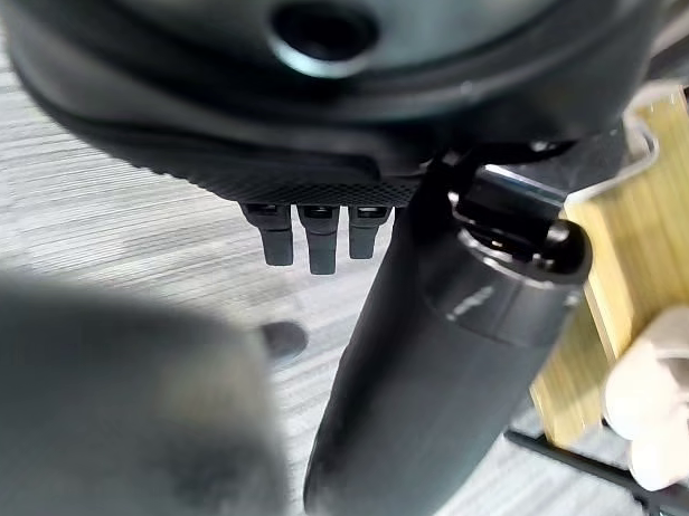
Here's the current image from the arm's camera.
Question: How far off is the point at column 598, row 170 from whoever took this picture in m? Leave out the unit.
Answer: 0.060

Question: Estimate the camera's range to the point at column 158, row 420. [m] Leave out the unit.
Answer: 0.116

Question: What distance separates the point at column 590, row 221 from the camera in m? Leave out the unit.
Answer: 0.468

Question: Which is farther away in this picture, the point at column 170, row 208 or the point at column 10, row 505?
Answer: point at column 170, row 208

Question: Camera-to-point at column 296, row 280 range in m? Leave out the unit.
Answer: 0.565

